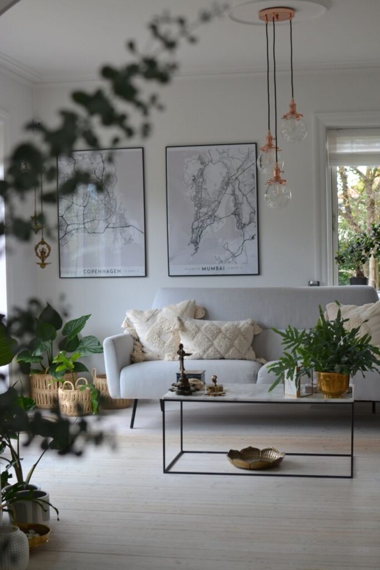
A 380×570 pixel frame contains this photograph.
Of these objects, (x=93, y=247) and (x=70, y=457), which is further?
(x=93, y=247)

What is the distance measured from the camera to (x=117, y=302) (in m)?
6.02

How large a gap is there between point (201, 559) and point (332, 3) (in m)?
3.41

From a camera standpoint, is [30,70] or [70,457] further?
[30,70]

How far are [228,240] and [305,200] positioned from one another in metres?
0.75

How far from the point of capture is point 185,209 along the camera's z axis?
5.90m

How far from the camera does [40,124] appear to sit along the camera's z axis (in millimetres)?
381

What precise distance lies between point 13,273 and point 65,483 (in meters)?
2.39

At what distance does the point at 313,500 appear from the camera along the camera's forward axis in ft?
10.8

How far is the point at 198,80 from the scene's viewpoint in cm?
592

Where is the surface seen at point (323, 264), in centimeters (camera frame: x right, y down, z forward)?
(115, -18, 579)

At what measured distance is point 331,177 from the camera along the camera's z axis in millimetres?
5945

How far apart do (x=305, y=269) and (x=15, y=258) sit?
8.13ft

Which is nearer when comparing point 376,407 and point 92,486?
point 92,486

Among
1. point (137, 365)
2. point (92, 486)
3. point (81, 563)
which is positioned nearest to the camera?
point (81, 563)

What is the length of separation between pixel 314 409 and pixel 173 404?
1139 millimetres

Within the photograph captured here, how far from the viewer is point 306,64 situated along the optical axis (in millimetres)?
5691

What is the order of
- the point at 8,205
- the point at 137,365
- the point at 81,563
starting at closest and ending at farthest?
the point at 8,205, the point at 81,563, the point at 137,365

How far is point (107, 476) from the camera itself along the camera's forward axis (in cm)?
375

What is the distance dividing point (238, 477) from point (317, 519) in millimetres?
683

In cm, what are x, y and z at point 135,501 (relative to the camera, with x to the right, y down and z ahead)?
(-27, 107, 332)

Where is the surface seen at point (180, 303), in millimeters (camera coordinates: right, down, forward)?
(-75, 148, 5363)

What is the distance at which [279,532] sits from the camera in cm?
289
